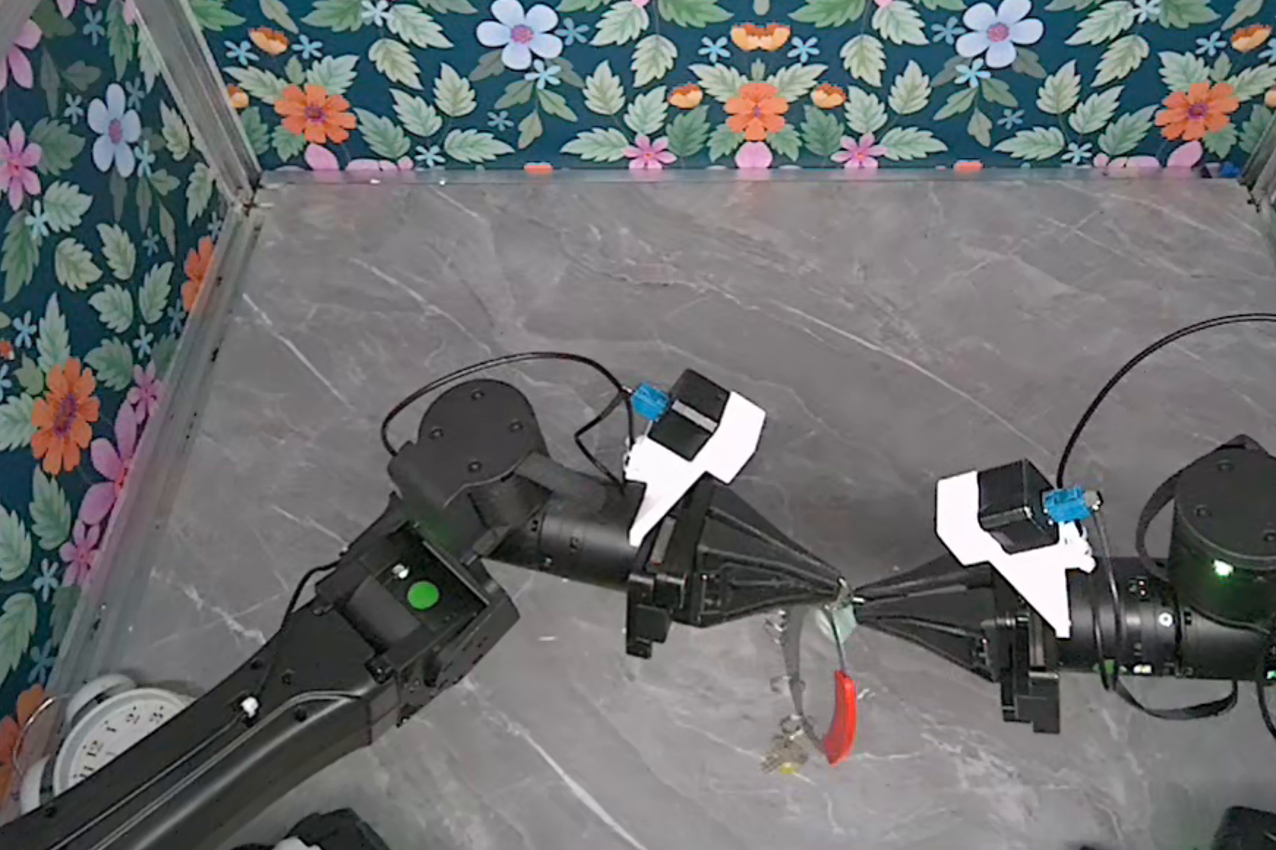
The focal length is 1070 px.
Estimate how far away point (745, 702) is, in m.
0.87
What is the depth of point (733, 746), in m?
0.85
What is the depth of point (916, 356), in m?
1.08
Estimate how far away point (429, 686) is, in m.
0.54
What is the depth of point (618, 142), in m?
1.23
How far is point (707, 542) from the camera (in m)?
0.54
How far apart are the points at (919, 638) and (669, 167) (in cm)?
78.4
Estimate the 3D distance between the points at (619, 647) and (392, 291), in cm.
45.8
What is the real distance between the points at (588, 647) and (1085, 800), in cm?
40.5
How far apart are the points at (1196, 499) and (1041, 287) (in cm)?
68.8
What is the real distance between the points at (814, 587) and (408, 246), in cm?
75.7
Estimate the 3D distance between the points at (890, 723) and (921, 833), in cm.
8.1
